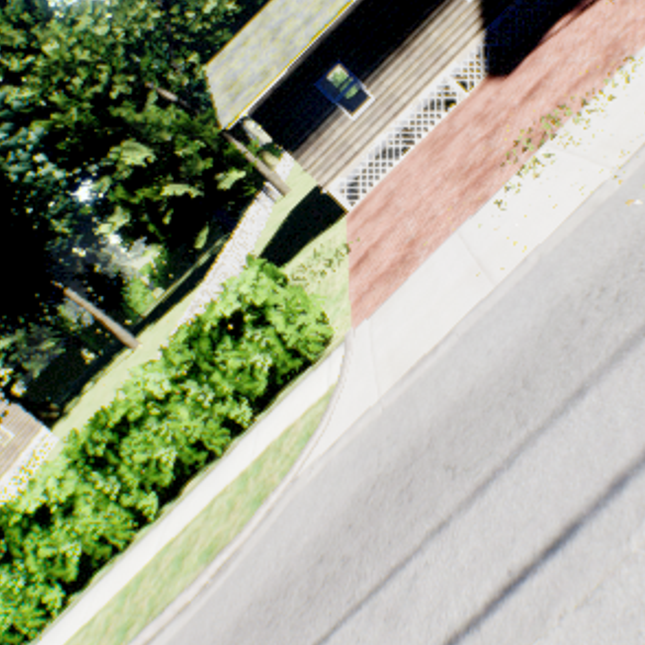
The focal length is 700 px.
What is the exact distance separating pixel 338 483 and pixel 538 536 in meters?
3.70

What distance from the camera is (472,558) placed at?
5842 mm

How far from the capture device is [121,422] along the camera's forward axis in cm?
1372

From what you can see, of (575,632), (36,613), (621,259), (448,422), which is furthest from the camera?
(36,613)

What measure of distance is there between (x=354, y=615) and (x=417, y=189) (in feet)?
38.1

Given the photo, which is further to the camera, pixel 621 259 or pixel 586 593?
pixel 621 259

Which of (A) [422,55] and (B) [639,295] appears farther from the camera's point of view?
(A) [422,55]

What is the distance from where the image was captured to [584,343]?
21.2 feet

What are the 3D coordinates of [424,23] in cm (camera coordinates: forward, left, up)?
(1958, -304, 896)

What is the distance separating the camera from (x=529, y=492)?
577 cm

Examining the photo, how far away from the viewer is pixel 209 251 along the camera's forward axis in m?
66.1

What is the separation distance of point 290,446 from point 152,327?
41.0 meters

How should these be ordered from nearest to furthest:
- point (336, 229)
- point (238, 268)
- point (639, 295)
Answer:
point (639, 295), point (336, 229), point (238, 268)

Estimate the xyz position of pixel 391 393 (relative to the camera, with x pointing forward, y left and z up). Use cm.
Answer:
(935, -94, -85)

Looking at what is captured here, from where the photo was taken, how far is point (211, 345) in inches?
514

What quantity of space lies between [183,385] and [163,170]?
3321 cm

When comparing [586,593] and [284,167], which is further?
[284,167]

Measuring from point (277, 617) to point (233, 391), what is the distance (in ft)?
19.3

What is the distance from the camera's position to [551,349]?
6.87 meters

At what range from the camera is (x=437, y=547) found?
6329 millimetres

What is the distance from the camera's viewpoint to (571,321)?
22.7ft

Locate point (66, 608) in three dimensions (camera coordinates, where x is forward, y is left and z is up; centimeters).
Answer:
(1445, 445, -491)

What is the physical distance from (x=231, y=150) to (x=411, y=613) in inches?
1575
